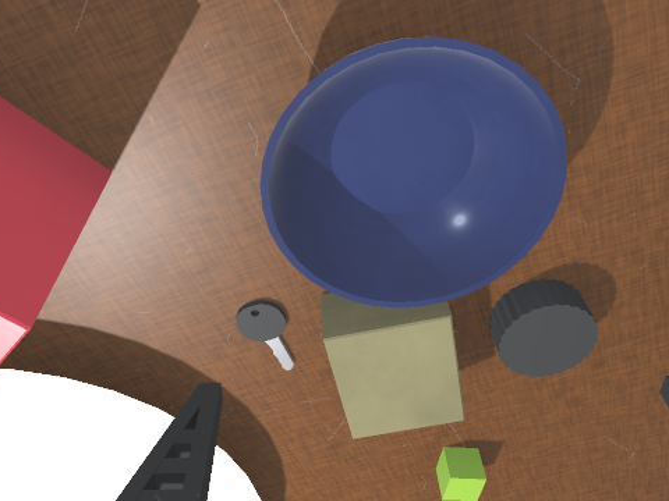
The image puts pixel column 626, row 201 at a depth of 26.6 cm.
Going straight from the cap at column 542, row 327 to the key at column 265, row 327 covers 12.7 cm.
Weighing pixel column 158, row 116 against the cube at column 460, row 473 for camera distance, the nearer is pixel column 158, row 116.
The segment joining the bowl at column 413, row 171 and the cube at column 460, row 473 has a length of 18.4 cm.
